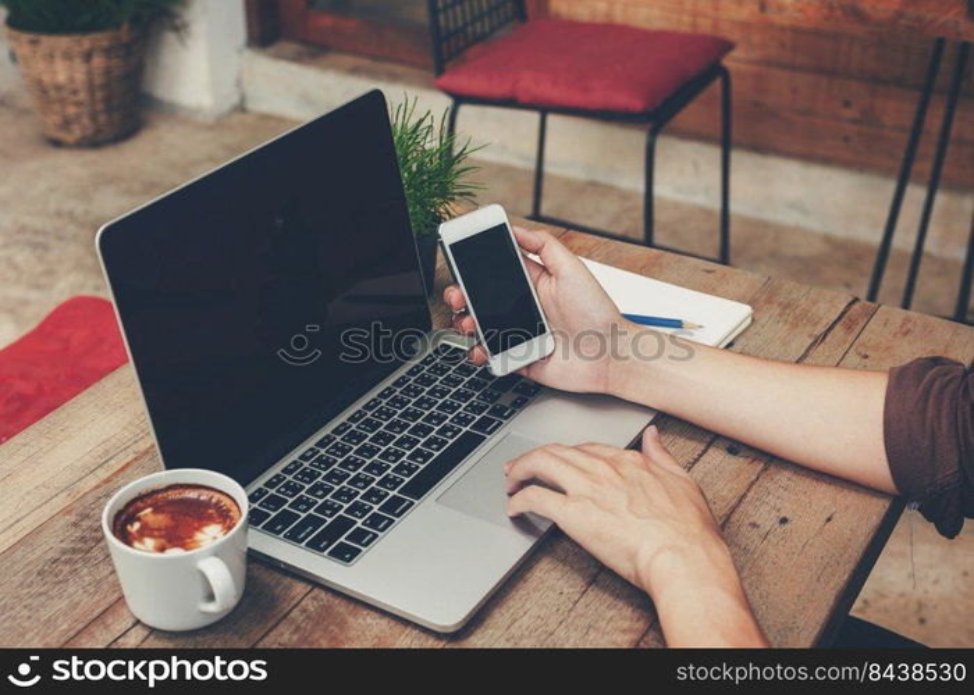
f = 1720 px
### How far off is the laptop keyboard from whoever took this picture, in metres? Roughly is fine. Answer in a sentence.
Measured from the camera, the laptop keyboard is 1.2 meters away.

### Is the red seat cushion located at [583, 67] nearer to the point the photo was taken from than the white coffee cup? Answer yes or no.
no

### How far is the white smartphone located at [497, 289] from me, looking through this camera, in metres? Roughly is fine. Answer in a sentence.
In camera coordinates, the white smartphone located at [497, 289] has a depth of 1.3 meters.

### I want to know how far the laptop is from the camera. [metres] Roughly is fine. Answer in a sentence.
In this image, the depth of the laptop is roughly 1.3 meters.

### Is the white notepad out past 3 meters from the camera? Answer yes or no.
no

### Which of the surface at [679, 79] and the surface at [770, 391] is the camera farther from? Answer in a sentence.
Seen from the camera, of the surface at [679, 79] and the surface at [770, 391] the further one is the surface at [679, 79].

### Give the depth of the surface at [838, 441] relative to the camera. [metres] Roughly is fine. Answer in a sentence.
The distance between the lens and the surface at [838, 441] is 1.2 meters.

